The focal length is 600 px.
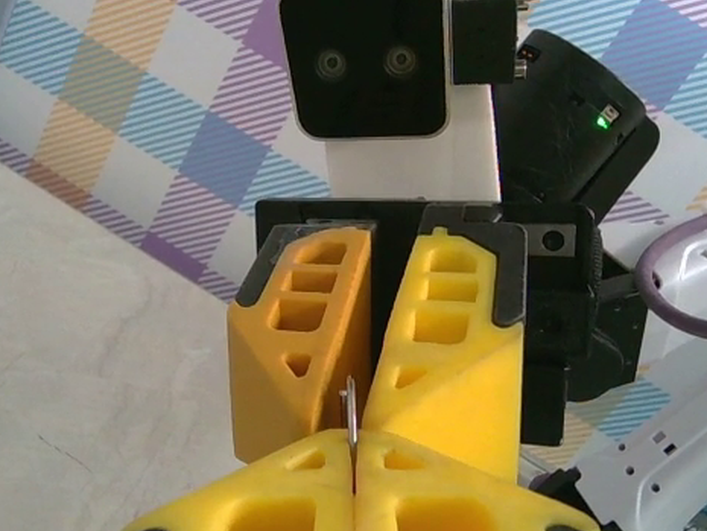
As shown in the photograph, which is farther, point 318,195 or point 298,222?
point 318,195

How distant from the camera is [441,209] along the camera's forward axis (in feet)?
0.51

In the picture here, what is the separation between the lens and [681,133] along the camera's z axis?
639mm

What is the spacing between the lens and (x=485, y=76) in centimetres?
15.0

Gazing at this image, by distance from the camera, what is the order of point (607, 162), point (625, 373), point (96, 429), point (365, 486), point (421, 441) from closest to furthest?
point (365, 486) < point (421, 441) < point (607, 162) < point (625, 373) < point (96, 429)

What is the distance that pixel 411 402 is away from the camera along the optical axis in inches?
3.70

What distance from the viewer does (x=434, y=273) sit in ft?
0.42

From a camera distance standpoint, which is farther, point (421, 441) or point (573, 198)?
point (573, 198)

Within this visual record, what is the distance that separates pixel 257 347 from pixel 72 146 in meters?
0.74

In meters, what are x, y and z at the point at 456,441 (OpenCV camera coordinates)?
(0.017, 0.029, 0.099)

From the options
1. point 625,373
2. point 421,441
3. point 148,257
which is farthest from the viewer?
point 148,257

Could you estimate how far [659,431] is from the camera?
417mm

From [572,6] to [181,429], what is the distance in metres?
0.56

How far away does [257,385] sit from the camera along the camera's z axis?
0.356 feet

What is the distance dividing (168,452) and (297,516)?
1.400 feet

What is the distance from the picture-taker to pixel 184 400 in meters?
0.52

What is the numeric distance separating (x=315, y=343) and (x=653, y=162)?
65.0cm

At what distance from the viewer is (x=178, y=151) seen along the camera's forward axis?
728 millimetres

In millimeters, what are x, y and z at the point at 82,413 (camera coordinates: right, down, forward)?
(-203, 110, 448)

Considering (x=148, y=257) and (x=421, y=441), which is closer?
(x=421, y=441)

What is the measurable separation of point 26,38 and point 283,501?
2.644 ft

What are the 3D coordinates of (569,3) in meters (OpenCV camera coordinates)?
(0.227, -0.275, 0.613)
